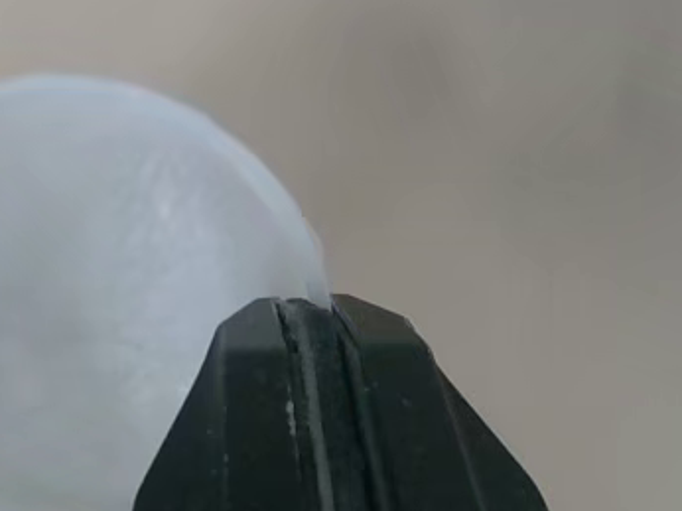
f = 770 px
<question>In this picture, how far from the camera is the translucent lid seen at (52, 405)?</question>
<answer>I'd estimate 0.108 m.</answer>
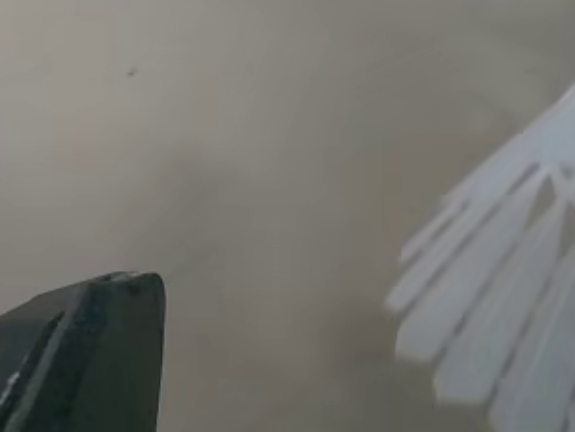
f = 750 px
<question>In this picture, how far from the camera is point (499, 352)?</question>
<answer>I'd estimate 0.105 m.</answer>
